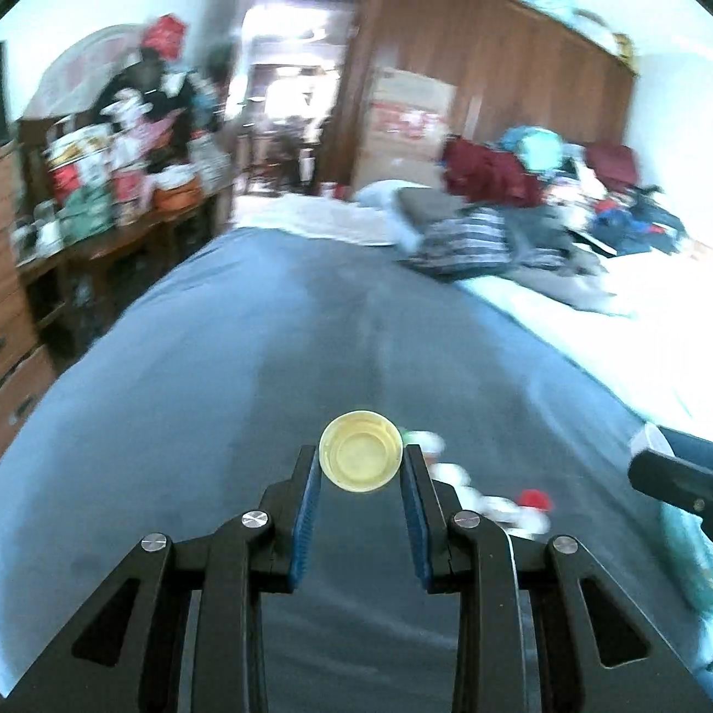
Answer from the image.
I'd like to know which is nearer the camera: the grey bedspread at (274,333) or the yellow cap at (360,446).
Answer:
the yellow cap
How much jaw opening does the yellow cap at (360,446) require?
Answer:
approx. 1.1 inches
